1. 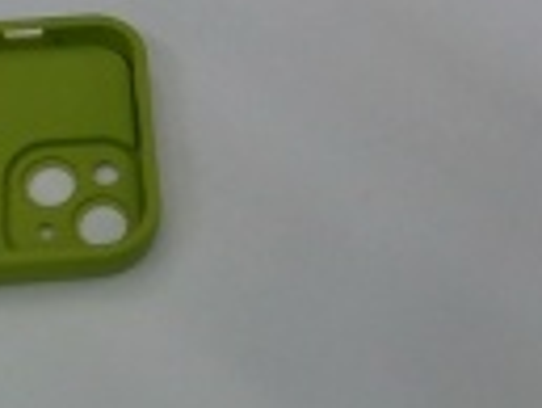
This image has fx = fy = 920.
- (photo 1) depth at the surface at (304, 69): 27.2 cm.
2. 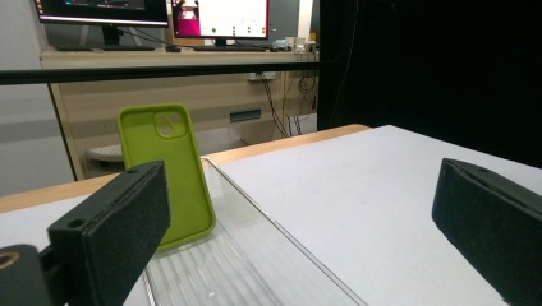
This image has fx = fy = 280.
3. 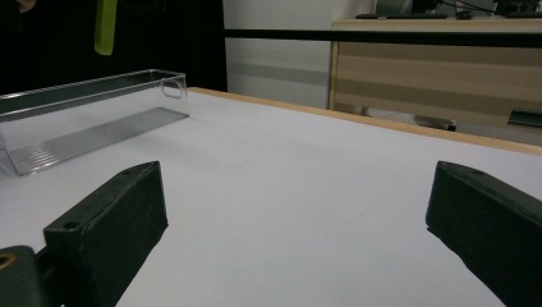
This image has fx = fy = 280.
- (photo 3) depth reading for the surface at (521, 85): 111.2 cm.
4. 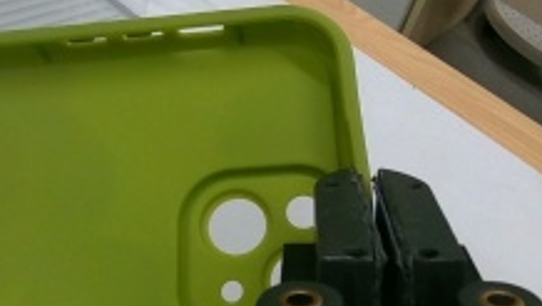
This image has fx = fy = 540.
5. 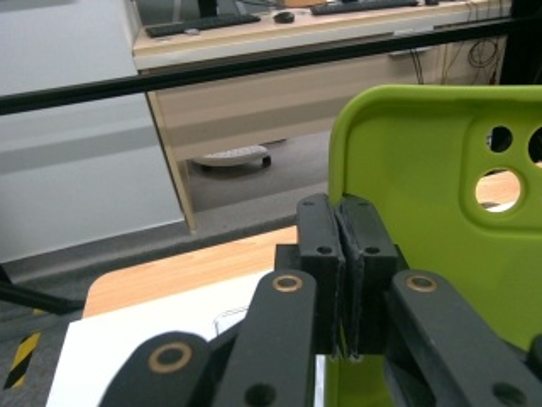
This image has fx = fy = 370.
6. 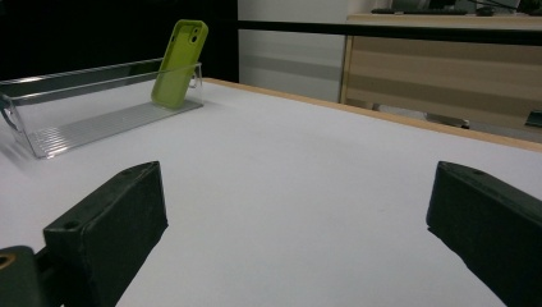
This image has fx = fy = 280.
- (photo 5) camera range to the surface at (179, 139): 142.3 cm.
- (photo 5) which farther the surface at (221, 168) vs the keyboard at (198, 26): The surface at (221, 168).
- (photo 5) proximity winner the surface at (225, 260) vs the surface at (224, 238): The surface at (225, 260).
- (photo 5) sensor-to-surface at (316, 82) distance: 143.0 cm.
